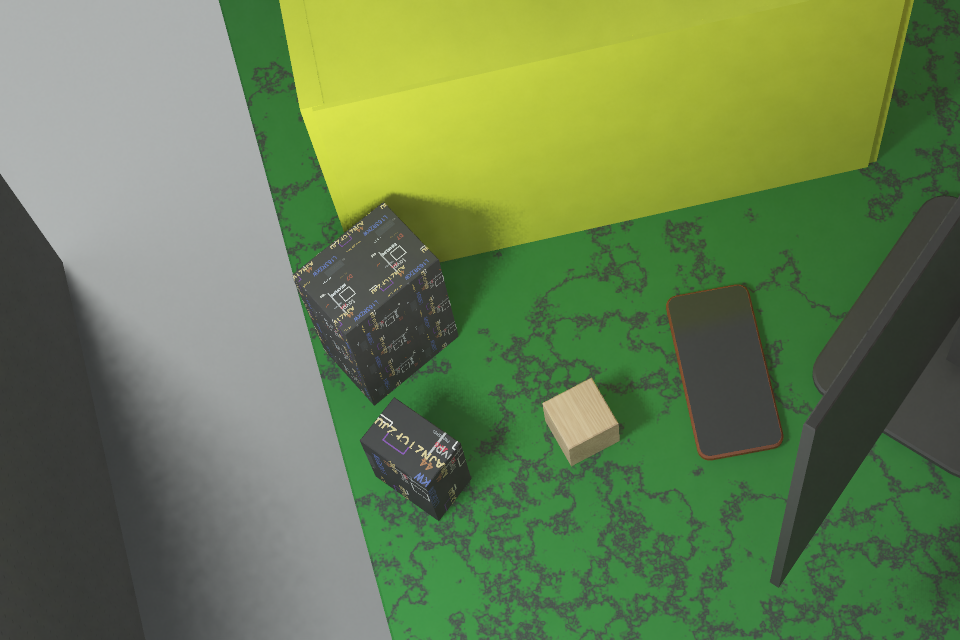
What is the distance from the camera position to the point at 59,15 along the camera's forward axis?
262.2 centimetres

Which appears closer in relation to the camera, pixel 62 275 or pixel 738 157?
pixel 738 157

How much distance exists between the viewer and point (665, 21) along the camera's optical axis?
1.417m

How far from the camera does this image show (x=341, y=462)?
2.341 metres

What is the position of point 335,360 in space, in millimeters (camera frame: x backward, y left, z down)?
(-1659, 125, 35)

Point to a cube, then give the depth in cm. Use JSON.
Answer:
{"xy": [581, 421], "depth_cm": 158.2}

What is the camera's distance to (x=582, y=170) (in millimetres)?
1591

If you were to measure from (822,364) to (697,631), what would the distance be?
253 millimetres

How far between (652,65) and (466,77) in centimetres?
14.7

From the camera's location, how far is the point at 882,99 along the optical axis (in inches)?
62.36

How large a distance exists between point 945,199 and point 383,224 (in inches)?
19.82

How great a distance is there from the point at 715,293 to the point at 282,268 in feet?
3.002

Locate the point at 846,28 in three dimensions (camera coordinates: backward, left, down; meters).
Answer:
(-1.463, -0.280, -0.223)

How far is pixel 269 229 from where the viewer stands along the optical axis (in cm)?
247.0

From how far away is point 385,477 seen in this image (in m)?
1.600

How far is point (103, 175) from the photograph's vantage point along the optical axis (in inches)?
99.27

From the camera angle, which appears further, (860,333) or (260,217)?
(260,217)

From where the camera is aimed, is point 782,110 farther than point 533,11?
Yes
